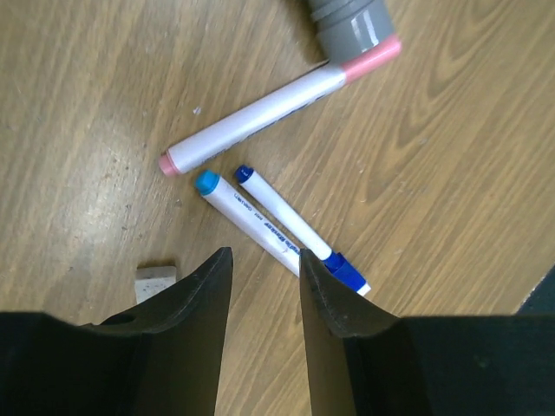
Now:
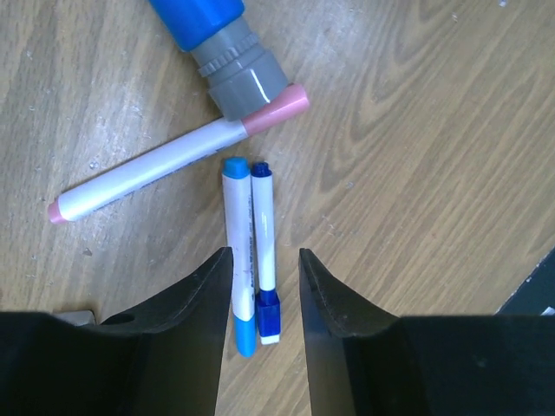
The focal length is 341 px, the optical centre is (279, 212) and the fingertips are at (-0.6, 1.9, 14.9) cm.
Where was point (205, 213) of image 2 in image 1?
[291, 166]
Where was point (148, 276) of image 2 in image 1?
[233, 230]
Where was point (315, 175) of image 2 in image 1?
[393, 130]
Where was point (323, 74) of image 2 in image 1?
[410, 29]
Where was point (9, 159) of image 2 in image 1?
[120, 102]
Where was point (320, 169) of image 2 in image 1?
[398, 124]
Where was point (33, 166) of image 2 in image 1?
[141, 110]
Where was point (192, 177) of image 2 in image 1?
[284, 127]
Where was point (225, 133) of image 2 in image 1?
[326, 81]
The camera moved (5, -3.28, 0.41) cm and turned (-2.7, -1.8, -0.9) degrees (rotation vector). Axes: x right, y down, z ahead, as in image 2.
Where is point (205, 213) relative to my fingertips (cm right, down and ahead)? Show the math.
Same point in image 1: (291, 166)
Lens distortion: small
With the camera's turn undone = (291, 166) rotated by (2.7, 1.8, 0.9) degrees = (303, 150)
Parallax in x = 303 - 205 = 98 px
Pixels from centre = 303 - 279 = 24 px
Depth = (focal length * move right - pixels from centre * move ahead) / parallax = (341 * 5 - 24 * 0.41) / 98 = (1705 - 9.84) / 98 = 1695.16 / 98 = 17.3 cm
Right of the camera = (x - centre x) * depth / focal length = (205 - 279) * 17.3 / 341 = -3.8 cm
Down from the camera = (y - centre y) * depth / focal length = (213 - 212) * 17.3 / 341 = 0.1 cm
Offset = (right, down, depth) - fingertips = (-3.8, 0.1, 17.3) - (-0.6, 1.9, 14.9) = (-3.2, -1.8, 2.4) cm
Would closing now pinch that exact spot? no
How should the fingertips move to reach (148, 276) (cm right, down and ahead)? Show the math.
Same point in image 1: (233, 230)
Lens distortion: small
With the camera's turn undone = (233, 230) rotated by (2.7, 1.8, 0.9) degrees = (244, 213)
Parallax in x = 244 - 148 = 96 px
Pixels from centre = 244 - 279 = -35 px
Depth = (focal length * move right - pixels from centre * move ahead) / parallax = (341 * 5 - (-35) * 0.41) / 96 = (1705 - (-14.35)) / 96 = 1719.35 / 96 = 17.9 cm
Right of the camera = (x - centre x) * depth / focal length = (148 - 279) * 17.9 / 341 = -6.9 cm
Down from the camera = (y - centre y) * depth / focal length = (276 - 212) * 17.9 / 341 = 3.4 cm
Offset = (right, down, depth) - fingertips = (-6.9, 3.4, 17.9) - (-0.6, 1.9, 14.9) = (-6.3, 1.5, 3.0) cm
Would closing now pinch that exact spot? no
